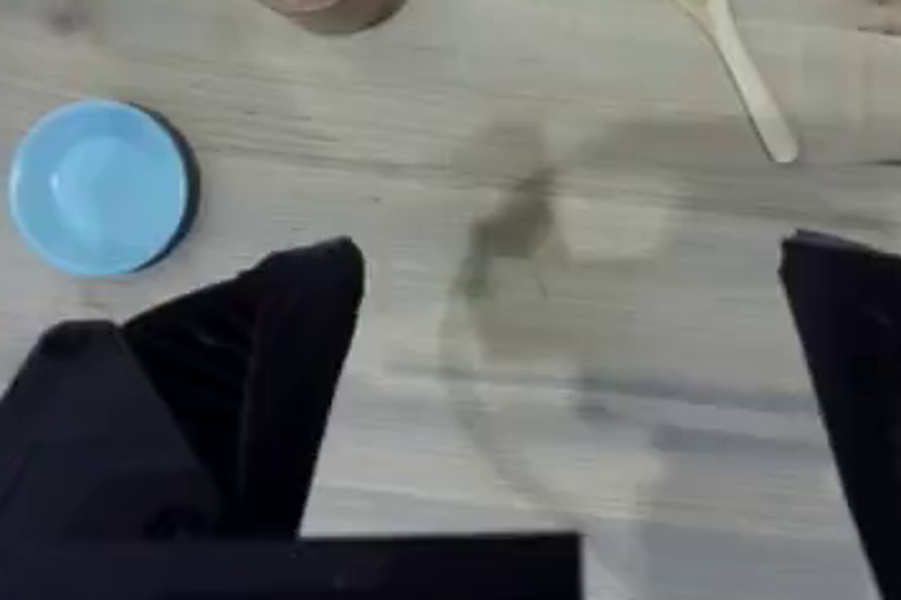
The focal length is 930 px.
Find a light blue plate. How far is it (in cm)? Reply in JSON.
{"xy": [102, 168], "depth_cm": 41.8}
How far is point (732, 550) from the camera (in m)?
0.431
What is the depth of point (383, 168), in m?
0.426
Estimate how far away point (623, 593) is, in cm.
43.0
